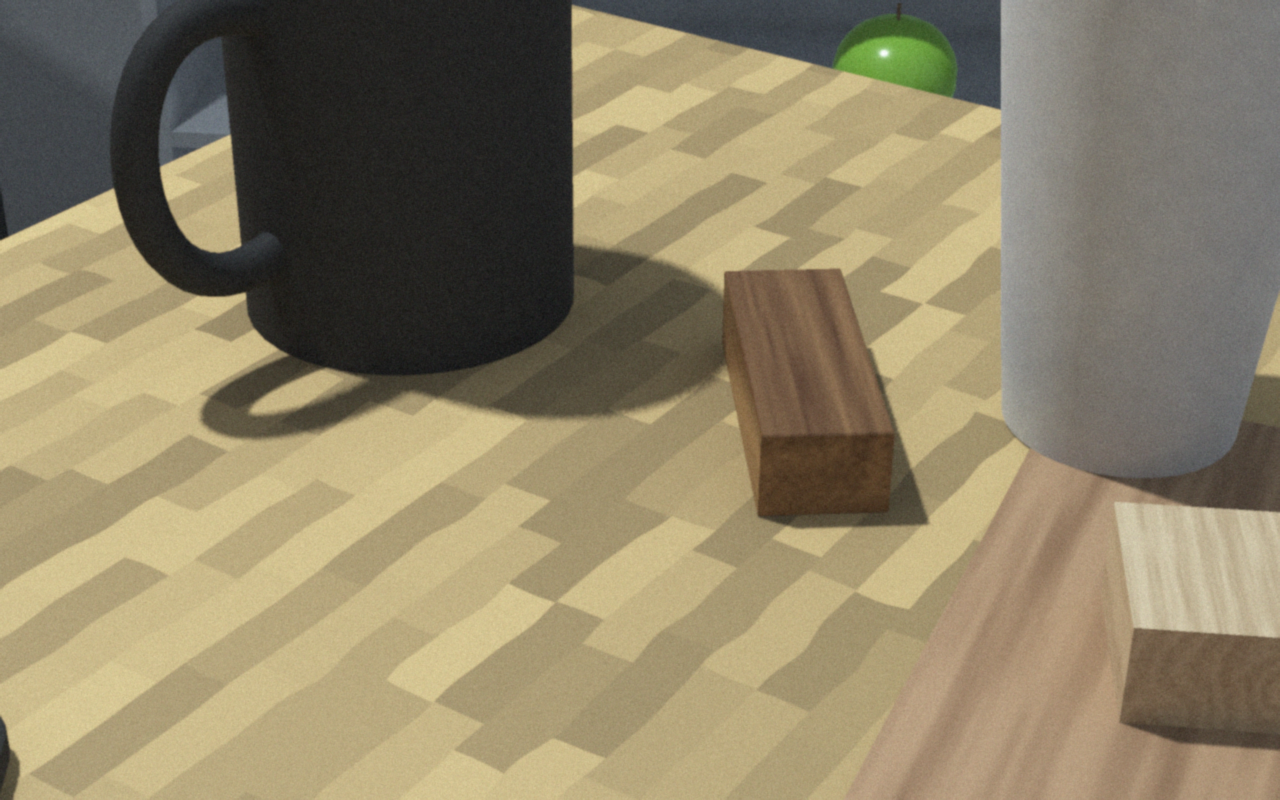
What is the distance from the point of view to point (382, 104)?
0.443 m

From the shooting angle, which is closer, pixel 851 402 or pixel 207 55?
pixel 851 402

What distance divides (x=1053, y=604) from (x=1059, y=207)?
0.078 metres

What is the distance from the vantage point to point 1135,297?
1.364 feet

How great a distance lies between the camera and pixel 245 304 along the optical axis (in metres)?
0.505

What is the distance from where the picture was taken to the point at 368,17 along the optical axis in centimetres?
43.4

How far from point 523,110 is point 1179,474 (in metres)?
0.159

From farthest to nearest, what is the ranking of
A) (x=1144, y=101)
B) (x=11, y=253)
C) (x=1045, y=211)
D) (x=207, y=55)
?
(x=207, y=55) > (x=11, y=253) > (x=1045, y=211) > (x=1144, y=101)

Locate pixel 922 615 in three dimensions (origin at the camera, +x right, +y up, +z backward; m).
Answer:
(0.053, -0.041, -0.399)

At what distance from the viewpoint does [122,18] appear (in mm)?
2428

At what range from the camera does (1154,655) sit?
36.3 centimetres

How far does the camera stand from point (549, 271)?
485 millimetres

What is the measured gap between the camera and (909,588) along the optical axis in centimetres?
40.7

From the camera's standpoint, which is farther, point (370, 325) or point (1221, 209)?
point (370, 325)

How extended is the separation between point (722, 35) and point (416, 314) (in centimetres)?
101.4

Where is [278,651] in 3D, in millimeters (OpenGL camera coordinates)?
(-66, -46, -388)

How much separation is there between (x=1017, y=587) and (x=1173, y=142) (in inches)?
3.50
